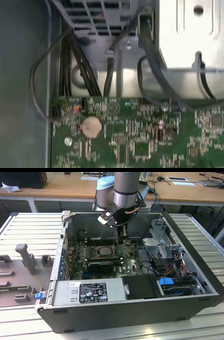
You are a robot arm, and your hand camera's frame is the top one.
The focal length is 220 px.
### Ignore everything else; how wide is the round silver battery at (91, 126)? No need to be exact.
~2 cm

